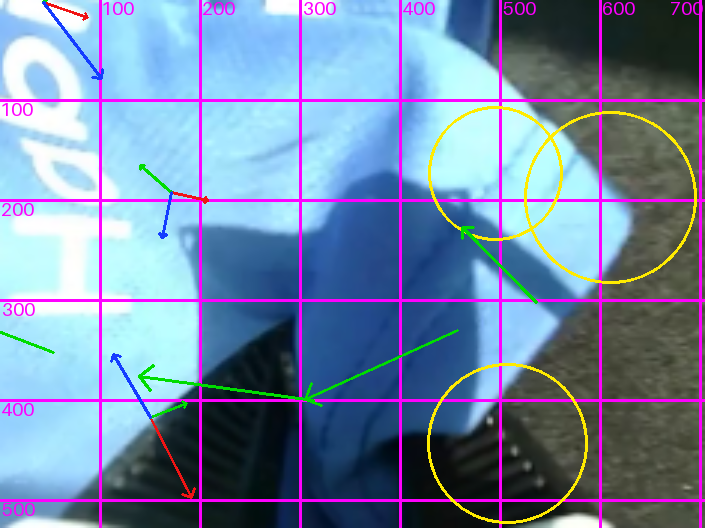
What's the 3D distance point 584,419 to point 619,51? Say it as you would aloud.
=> Eighty-nine millimetres.
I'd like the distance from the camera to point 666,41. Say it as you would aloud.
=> One hundred forty-six millimetres.
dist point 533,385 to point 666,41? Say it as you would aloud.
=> Eighty-six millimetres.
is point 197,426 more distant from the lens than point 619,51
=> No.
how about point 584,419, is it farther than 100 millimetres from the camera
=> Yes.
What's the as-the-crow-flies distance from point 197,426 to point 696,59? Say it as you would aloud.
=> One hundred thirty-two millimetres.
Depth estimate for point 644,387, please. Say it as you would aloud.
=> One hundred sixty-seven millimetres.
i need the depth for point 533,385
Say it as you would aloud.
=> One hundred sixty-five millimetres.
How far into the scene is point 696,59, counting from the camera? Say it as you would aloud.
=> One hundred forty-eight millimetres.
